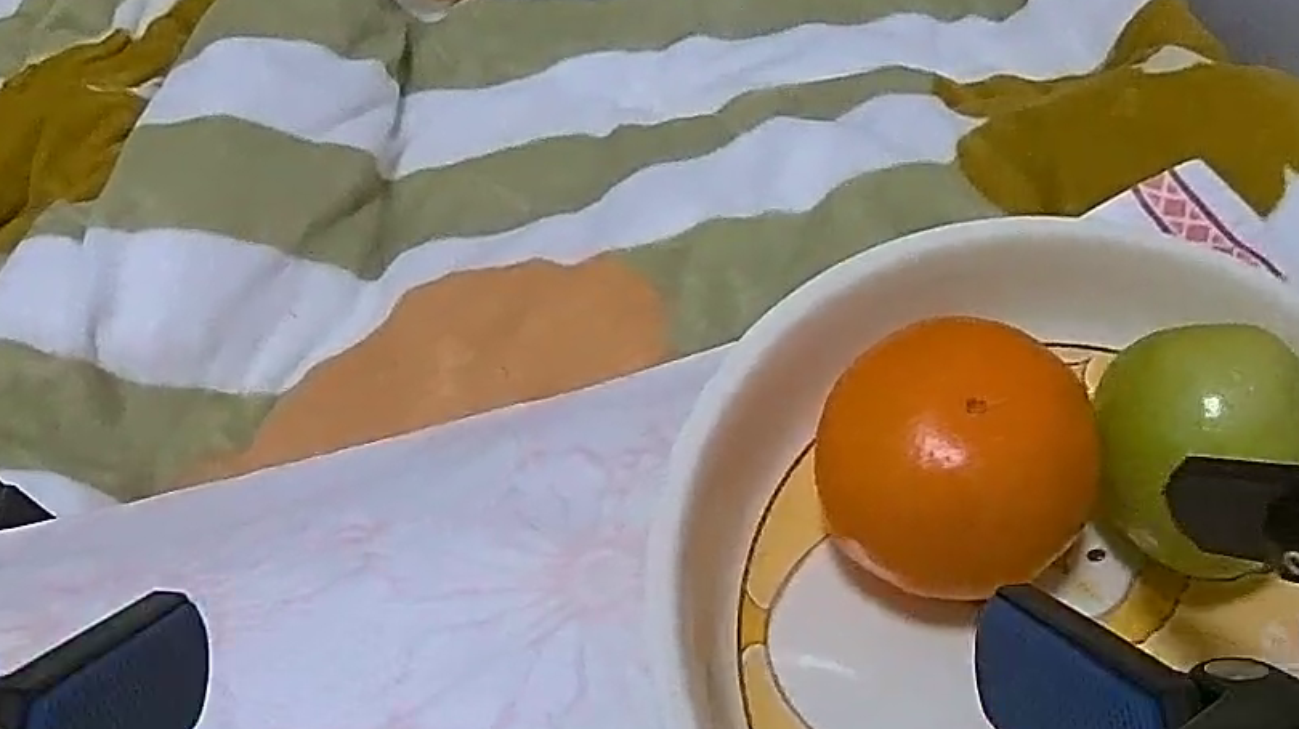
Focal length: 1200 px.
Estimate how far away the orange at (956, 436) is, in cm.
24.0
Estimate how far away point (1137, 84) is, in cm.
51.7
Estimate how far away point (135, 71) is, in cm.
64.2
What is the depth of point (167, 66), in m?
0.645
